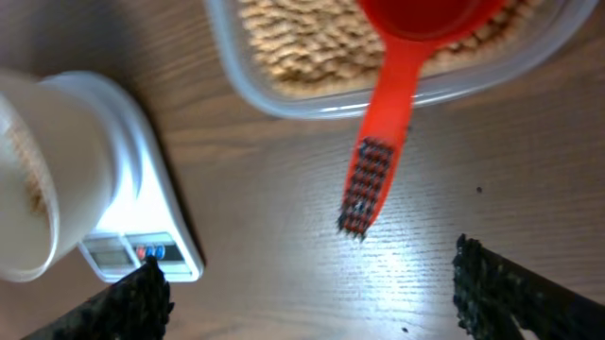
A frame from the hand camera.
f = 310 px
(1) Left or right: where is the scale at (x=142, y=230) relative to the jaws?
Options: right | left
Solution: left
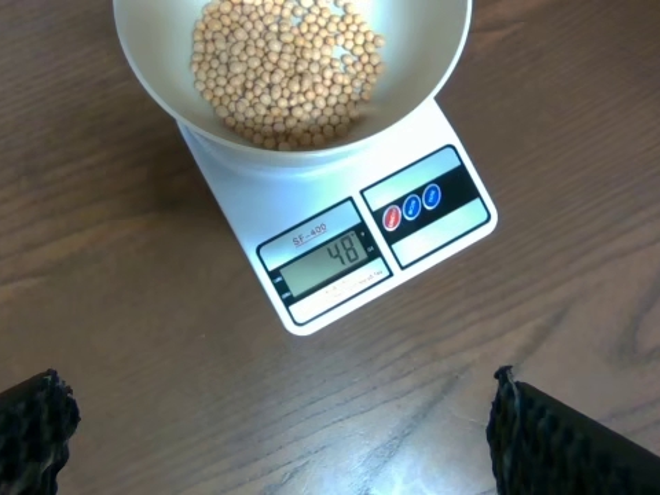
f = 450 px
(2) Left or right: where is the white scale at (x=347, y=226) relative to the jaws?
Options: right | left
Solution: right
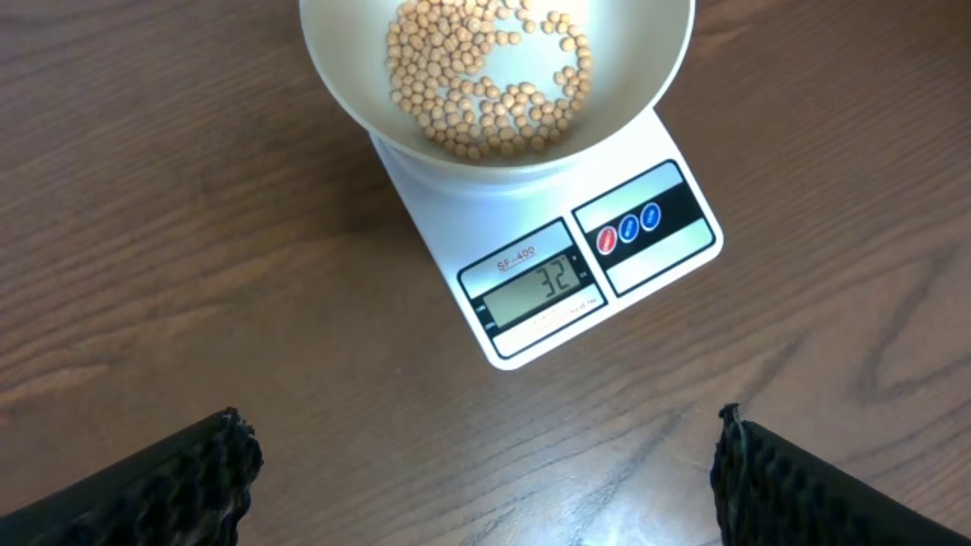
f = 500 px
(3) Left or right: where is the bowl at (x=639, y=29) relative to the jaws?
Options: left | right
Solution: right
